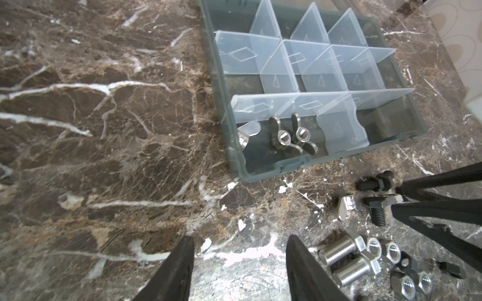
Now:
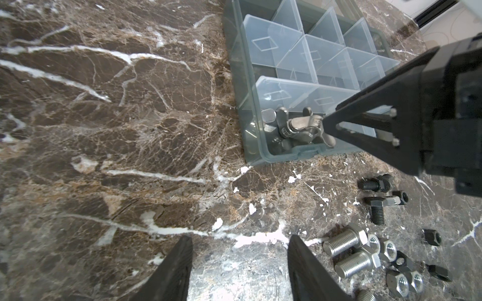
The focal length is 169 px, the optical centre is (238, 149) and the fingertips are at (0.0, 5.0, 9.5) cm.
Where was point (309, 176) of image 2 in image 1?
[301, 184]
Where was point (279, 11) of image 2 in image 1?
[257, 16]
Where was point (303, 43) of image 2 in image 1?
[282, 49]
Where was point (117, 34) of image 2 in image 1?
[94, 66]
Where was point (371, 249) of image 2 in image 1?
[370, 255]
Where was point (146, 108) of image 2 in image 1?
[128, 136]
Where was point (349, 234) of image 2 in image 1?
[345, 241]
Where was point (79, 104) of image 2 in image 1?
[62, 143]
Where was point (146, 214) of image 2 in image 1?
[134, 243]
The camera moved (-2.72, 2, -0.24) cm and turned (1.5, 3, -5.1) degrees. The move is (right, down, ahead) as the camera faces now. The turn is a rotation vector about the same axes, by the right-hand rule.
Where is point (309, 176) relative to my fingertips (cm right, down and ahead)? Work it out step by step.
Same point in image 1: (301, 184)
Lens distortion: small
Without the rotation = (301, 184) rotated by (-1.5, -3, 5.1) degrees = (288, 193)
Disparity in x = 288 - 309 = -21 px
Pixels from centre = 288 - 238 = 50 px
Depth = (focal length * move right - pixels from centre * move ahead) / disparity = (169 * (-2.72) - 50 * (-0.24)) / (-21) = (-459.68 - (-12)) / (-21) = -447.68 / (-21) = 21.3 cm
Right of the camera ≈ 8.9 cm
Down from the camera ≈ 3.2 cm
From the fingertips = (right, down, depth) - fingertips = (8.9, 3.2, 21.3) - (0.0, 5.0, 9.5) = (8.9, -1.8, 11.8) cm
If I closed now, would that point be between the fingertips? no
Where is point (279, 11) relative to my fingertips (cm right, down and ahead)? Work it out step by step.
Same point in image 1: (257, 16)
Lens distortion: small
Without the rotation = (257, 16) rotated by (-1.5, -3, 5.1) degrees = (259, 26)
Disparity in x = 259 - 279 = -20 px
Pixels from centre = 259 - 238 = 21 px
Depth = (focal length * move right - pixels from centre * move ahead) / disparity = (169 * (-2.72) - 21 * (-0.24)) / (-20) = (-459.68 - (-5.04)) / (-20) = -454.64 / (-20) = 22.7 cm
Right of the camera ≈ 5.4 cm
Down from the camera ≈ -17.4 cm
From the fingertips = (right, down, depth) - fingertips = (5.4, -17.4, 22.7) - (0.0, 5.0, 9.5) = (5.4, -22.4, 13.2) cm
If I closed now, would that point be between the fingertips? no
